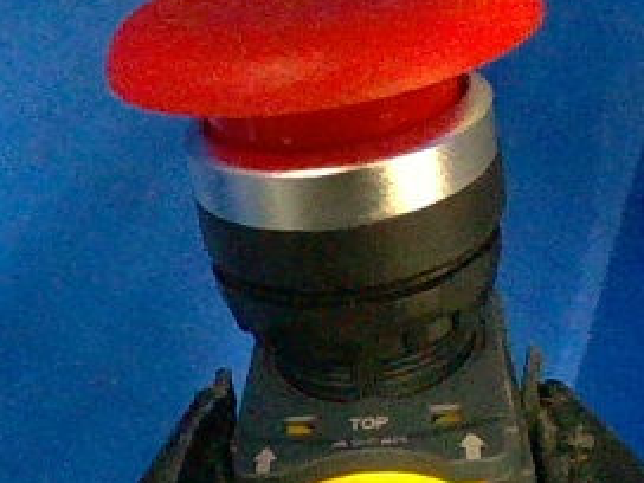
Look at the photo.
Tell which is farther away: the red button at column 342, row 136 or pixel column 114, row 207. Pixel column 114, row 207
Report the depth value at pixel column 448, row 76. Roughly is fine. 3 inches
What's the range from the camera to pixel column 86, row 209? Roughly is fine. 13 inches
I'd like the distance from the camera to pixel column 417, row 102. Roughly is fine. 3 inches
